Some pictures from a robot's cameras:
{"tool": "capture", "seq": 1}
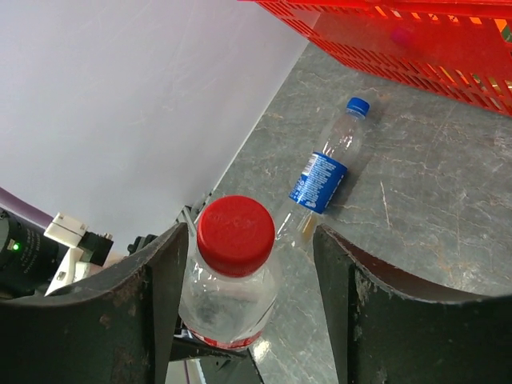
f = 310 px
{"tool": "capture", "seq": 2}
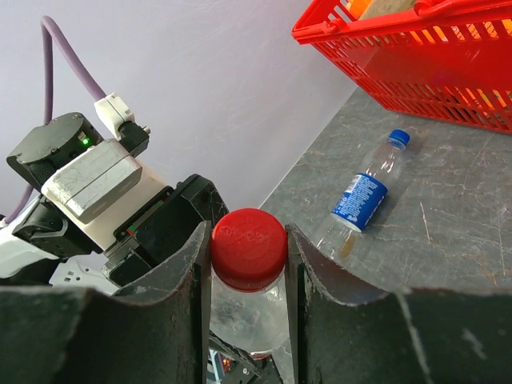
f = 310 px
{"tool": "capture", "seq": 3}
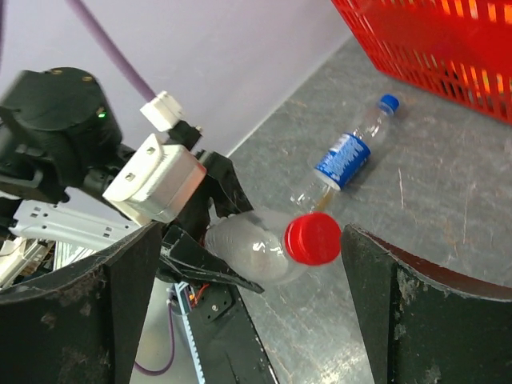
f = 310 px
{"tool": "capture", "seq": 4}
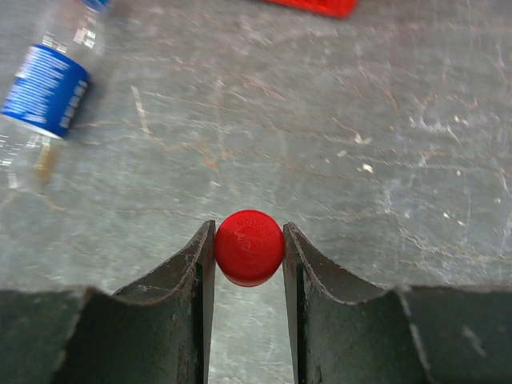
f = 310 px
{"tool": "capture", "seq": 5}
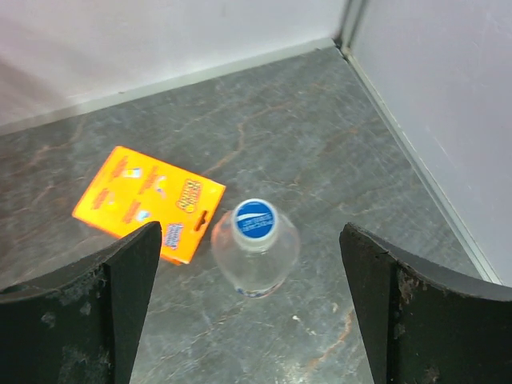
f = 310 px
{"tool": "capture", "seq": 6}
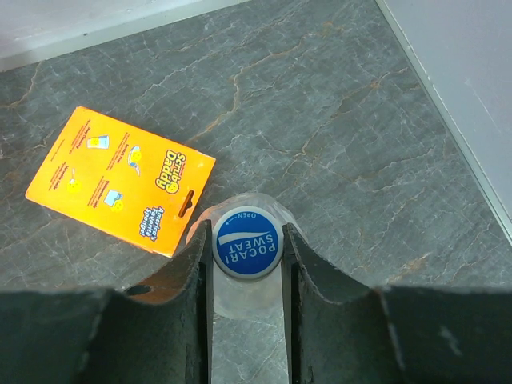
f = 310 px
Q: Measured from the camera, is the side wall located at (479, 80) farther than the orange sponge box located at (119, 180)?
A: yes
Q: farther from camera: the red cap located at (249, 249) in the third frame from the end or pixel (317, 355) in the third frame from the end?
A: Farther: the red cap located at (249, 249) in the third frame from the end
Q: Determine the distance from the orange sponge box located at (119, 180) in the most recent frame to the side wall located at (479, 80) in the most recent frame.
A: About 39.7cm.
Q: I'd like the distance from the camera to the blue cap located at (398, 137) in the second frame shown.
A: 49.0cm.
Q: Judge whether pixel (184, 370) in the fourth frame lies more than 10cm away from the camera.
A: no
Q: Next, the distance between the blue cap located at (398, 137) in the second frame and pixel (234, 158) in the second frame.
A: About 40.6cm, straight-line.
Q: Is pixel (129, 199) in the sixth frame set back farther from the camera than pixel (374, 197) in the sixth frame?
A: no
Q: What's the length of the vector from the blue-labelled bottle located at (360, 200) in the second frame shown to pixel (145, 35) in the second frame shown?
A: It's about 52.9cm.
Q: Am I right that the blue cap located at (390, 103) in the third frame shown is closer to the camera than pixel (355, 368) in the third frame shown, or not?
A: no
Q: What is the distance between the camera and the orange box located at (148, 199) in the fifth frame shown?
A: Depth: 37.1cm.
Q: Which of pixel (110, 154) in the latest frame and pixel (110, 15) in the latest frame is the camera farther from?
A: Pixel (110, 15) in the latest frame.
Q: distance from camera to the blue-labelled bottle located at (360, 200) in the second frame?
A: About 46.7cm.
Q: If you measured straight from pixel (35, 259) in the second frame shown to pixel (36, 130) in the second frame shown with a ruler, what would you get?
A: roughly 21.1cm
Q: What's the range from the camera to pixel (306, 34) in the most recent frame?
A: It's roughly 39.0cm from the lens.
